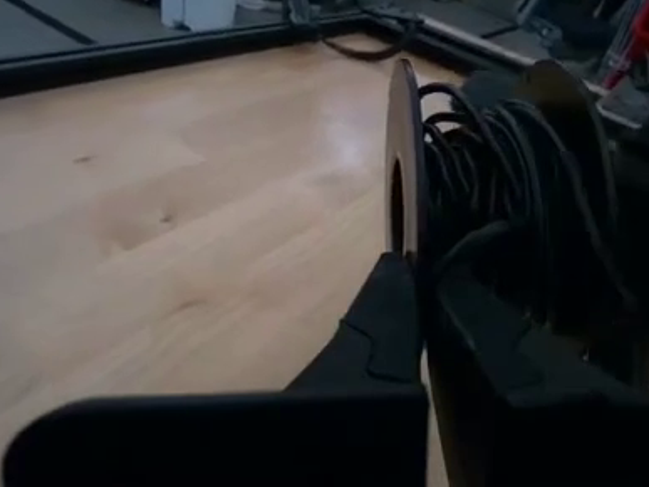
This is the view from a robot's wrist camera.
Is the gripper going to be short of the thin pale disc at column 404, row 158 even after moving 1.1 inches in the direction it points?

no

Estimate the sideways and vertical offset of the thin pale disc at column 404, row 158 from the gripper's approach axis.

0.2 inches left / 0.9 inches up

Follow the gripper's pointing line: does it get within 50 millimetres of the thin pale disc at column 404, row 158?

yes

